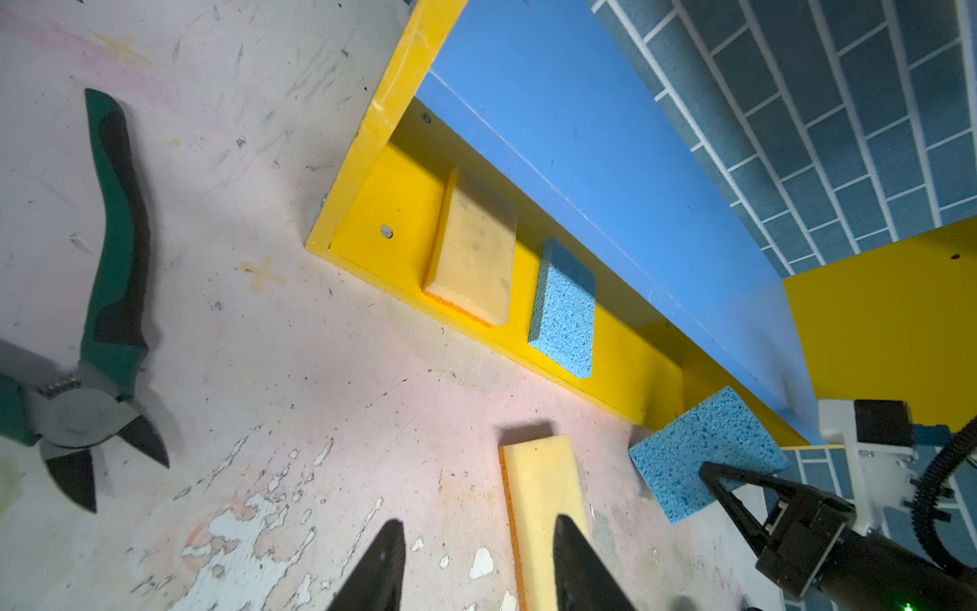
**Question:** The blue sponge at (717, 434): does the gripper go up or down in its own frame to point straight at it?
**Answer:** Down

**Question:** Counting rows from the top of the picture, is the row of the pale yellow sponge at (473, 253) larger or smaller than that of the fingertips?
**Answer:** Smaller

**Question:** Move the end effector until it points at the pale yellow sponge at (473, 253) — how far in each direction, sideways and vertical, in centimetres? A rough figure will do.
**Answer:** Right: 0 centimeters, up: 2 centimeters

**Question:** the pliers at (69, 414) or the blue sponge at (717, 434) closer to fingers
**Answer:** The pliers

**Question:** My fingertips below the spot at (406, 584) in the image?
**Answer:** No

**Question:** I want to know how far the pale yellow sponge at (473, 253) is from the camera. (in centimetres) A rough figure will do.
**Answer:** 27 centimeters

